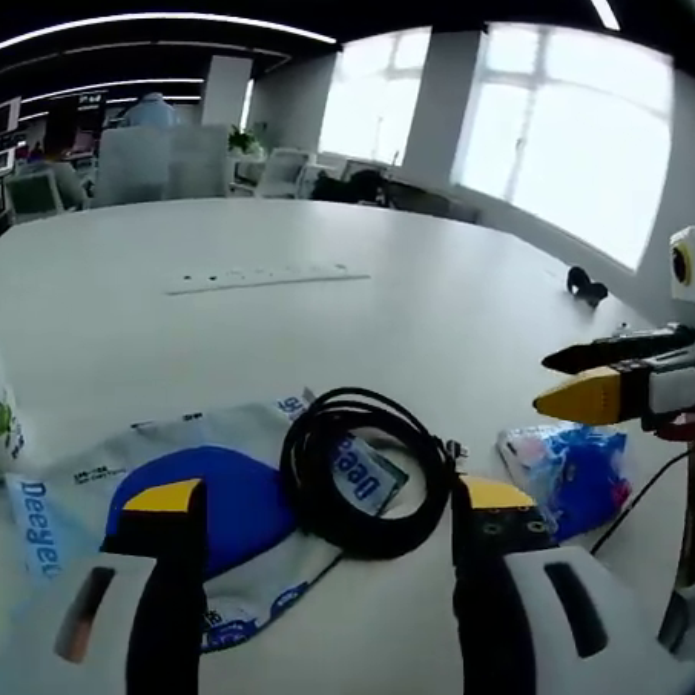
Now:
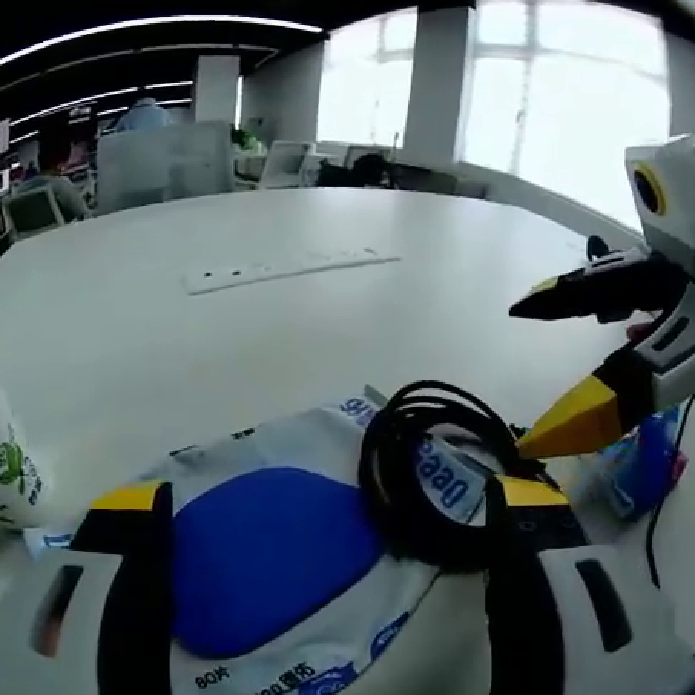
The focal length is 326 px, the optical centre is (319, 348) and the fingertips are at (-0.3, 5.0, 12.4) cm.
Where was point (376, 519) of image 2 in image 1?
[292, 500]
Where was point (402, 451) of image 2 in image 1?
[321, 446]
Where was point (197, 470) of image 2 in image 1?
[149, 442]
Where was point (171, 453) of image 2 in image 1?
[132, 425]
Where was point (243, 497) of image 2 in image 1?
[182, 468]
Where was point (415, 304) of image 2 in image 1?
[376, 321]
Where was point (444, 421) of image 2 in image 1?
[368, 424]
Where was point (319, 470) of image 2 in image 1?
[249, 453]
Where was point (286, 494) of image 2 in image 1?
[218, 470]
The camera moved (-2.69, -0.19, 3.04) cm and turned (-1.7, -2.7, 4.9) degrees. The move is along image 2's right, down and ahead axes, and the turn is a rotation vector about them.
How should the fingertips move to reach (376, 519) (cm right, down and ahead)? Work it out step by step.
Match in image 1: (292, 500)
Lens distortion: too large to triangulate
Estimated depth ≈ 13.2 cm
Right of the camera ≈ 2.6 cm
Down from the camera ≈ 7.8 cm
Offset = (right, down, depth) - fingertips = (2.6, 7.8, 13.2) - (-0.3, 5.0, 12.4) = (2.9, 2.8, 0.8) cm
If I closed now, would that point be between the fingertips? no
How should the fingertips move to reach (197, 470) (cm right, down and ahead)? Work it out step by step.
Match in image 1: (149, 442)
Lens distortion: too large to triangulate
Estimated depth ≈ 14.6 cm
Right of the camera ≈ -6.1 cm
Down from the camera ≈ 6.1 cm
Offset = (right, down, depth) - fingertips = (-6.1, 6.1, 14.6) - (-0.3, 5.0, 12.4) = (-5.8, 1.1, 2.2) cm
If I closed now, would that point be between the fingertips? no
